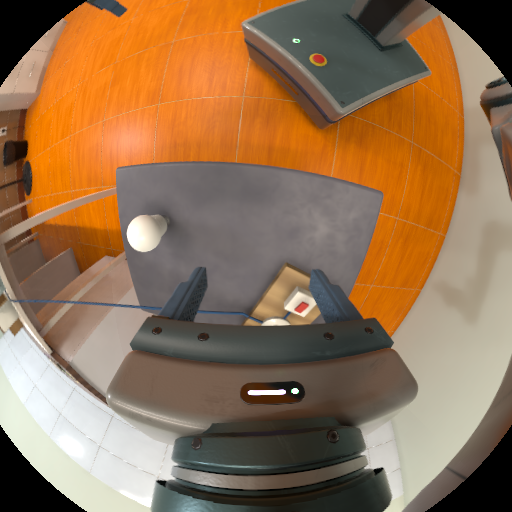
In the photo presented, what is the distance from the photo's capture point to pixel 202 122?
59.3cm

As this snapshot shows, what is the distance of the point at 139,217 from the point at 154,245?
0.166 feet

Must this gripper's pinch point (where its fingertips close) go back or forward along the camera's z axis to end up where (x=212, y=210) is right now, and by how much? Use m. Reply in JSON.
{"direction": "forward", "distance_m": 0.145}

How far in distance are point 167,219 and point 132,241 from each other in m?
0.092

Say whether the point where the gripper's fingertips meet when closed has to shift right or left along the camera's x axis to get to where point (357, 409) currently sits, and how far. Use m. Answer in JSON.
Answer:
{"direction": "right", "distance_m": 0.027}

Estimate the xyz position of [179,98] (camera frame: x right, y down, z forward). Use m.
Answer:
(-0.327, -0.673, 0.538)

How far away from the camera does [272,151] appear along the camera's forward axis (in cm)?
63.6

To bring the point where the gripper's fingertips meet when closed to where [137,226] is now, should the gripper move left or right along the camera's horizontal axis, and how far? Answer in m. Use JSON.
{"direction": "left", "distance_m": 0.178}

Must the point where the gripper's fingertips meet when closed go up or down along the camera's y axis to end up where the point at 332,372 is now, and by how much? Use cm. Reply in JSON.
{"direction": "down", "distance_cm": 1.9}

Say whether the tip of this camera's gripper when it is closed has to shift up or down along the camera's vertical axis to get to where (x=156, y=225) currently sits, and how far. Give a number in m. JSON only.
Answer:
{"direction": "up", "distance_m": 0.067}

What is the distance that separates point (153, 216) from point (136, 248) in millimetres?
62

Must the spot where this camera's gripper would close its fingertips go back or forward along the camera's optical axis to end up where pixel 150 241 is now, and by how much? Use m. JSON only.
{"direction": "forward", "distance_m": 0.084}

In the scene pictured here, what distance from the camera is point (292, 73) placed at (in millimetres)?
343

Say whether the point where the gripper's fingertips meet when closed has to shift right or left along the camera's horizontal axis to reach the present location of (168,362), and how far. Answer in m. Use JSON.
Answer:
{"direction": "left", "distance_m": 0.033}

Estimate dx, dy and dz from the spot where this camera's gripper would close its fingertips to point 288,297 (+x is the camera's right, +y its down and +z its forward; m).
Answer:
(0.061, 0.061, 0.188)

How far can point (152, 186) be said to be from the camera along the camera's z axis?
293 millimetres

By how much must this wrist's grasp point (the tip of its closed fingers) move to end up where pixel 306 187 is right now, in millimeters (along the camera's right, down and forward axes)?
(79, -130, 114)

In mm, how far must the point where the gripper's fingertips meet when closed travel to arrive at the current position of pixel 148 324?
108

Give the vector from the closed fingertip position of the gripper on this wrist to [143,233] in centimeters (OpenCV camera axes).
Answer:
(-16.8, -5.3, 7.2)

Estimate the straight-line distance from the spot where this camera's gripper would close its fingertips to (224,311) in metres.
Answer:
0.282
